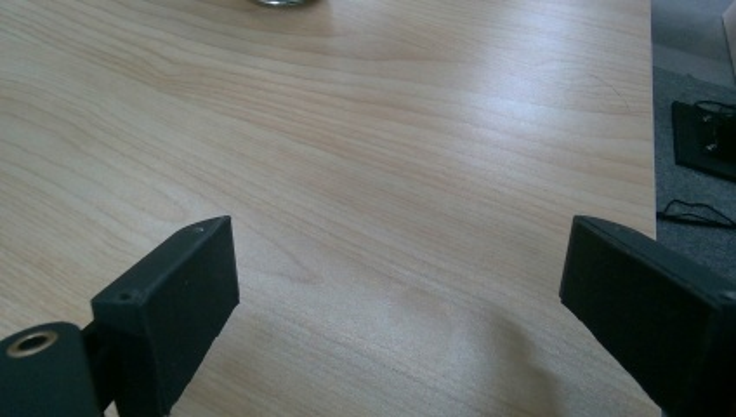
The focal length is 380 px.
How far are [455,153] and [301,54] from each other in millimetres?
92

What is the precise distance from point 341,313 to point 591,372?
0.233ft

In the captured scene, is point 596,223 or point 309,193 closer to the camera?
point 596,223

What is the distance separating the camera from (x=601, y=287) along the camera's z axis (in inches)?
3.14

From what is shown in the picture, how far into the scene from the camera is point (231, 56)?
17.9 cm

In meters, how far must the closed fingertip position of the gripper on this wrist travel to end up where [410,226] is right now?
0.017

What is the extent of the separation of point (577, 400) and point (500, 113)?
0.114 m

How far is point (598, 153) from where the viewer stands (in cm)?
15.4

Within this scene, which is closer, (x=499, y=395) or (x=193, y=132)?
(x=499, y=395)

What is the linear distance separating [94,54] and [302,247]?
14.5 cm

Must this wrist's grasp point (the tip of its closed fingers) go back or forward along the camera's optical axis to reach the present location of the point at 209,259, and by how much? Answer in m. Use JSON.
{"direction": "back", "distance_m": 0.037}

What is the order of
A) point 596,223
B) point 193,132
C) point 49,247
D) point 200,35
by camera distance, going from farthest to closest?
1. point 200,35
2. point 193,132
3. point 49,247
4. point 596,223

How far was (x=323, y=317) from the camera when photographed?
0.357 feet

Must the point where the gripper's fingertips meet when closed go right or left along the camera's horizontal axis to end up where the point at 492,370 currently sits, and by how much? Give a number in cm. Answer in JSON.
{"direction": "right", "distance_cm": 2.5}

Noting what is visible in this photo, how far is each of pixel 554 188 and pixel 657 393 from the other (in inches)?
3.41

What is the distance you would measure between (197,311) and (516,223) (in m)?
0.105

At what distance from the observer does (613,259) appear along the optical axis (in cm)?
7.6

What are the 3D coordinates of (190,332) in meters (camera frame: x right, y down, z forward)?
(-0.032, 0.023, 0.068)

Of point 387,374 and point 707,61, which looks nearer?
point 387,374

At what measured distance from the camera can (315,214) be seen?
12.9 centimetres

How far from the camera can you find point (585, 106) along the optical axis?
172 millimetres

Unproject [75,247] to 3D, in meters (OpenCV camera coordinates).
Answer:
(-0.091, 0.012, 0.117)

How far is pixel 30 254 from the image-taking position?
11.4 cm

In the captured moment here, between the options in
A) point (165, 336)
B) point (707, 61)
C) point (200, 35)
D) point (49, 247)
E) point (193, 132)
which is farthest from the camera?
point (707, 61)

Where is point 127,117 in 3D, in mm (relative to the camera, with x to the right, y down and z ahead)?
(-97, -37, 151)

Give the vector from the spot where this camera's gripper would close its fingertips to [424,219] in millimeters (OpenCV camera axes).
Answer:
(11, -3, 18)

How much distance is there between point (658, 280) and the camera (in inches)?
2.58
